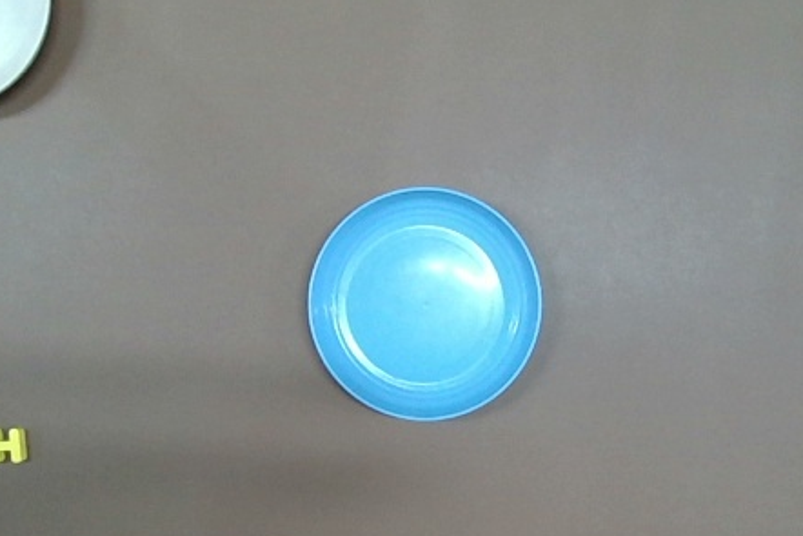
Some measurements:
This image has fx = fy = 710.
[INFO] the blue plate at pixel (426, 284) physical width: 198 millimeters
